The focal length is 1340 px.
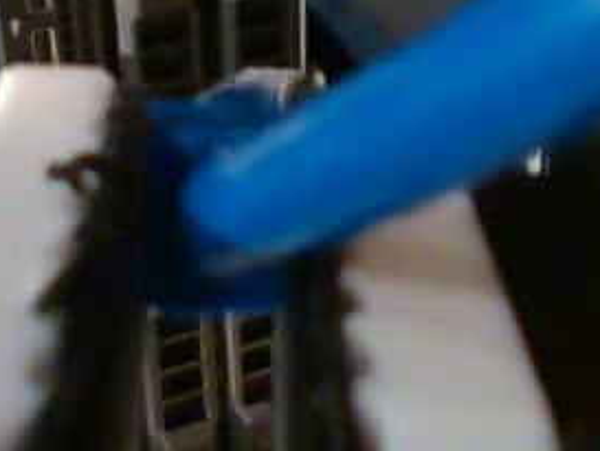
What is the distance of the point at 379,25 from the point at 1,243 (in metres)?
0.597

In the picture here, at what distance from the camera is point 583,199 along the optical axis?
9.2 centimetres

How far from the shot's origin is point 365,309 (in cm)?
7.9

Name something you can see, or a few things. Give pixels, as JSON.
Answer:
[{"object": "bright-blue cable", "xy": [587, 9]}]

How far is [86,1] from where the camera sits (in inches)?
13.85

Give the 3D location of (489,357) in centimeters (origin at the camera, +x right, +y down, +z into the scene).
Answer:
(1.0, 0.7, 7.6)

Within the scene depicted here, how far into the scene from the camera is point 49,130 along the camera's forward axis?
0.096 meters

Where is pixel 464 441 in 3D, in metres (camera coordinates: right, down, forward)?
(0.008, 0.011, 0.070)

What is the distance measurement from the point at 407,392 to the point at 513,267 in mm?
15

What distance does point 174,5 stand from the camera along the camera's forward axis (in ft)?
1.172

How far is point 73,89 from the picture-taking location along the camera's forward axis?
0.334 ft

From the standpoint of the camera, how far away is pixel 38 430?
6.9cm

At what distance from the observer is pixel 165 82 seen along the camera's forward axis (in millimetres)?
373
